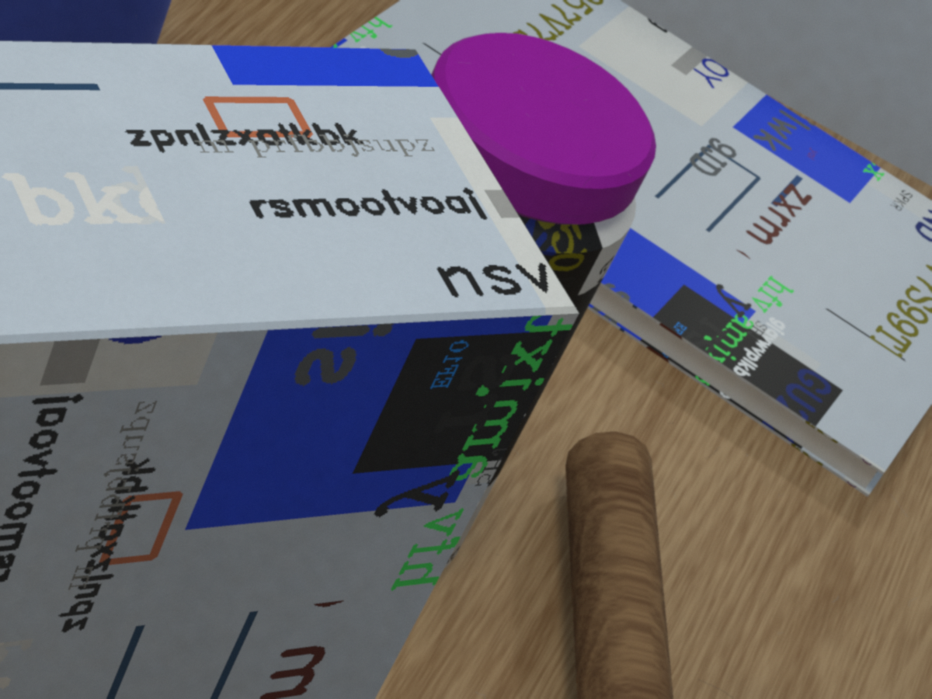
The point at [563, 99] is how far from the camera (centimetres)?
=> around 55.4 centimetres
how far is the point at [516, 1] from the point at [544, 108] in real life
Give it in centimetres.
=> around 30.5 centimetres
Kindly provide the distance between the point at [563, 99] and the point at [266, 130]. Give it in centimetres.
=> around 20.9 centimetres
